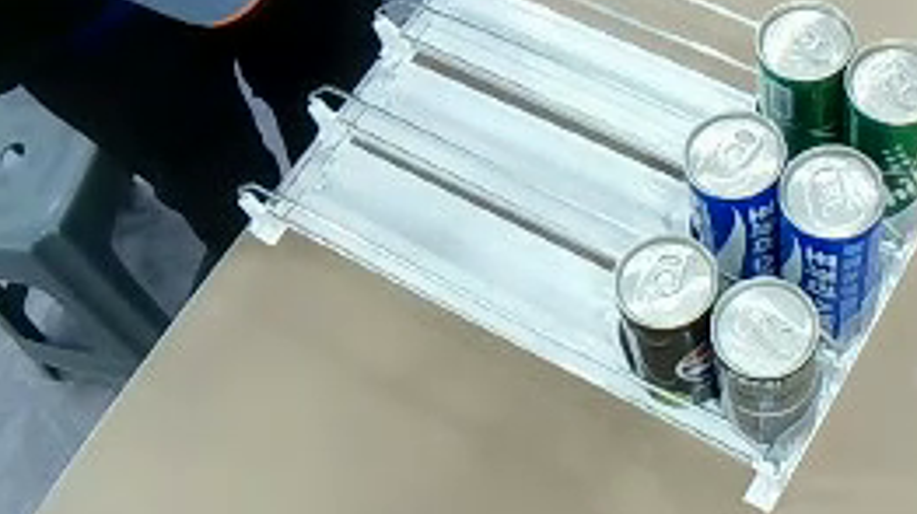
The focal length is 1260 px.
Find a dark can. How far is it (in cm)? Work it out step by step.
Location: (670, 281)
Edge pixels: (621, 319), (708, 319)
Span in the image = 708 - 621 = 87 px
Real span: about 4.2 cm
Depth = focal length * real span / span in the image = 1260 * 4.2 / 87 = 60.8 cm
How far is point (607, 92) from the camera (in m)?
0.799
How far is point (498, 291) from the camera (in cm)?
75.1
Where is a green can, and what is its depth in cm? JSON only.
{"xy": [894, 82], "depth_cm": 62.0}
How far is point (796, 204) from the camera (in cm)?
59.7
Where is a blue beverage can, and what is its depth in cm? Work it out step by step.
Location: (831, 187)
Edge pixels: (785, 243), (880, 243)
Span in the image = 880 - 785 = 95 px
Real span: about 4.6 cm
Depth = focal length * real span / span in the image = 1260 * 4.6 / 95 = 61.0 cm
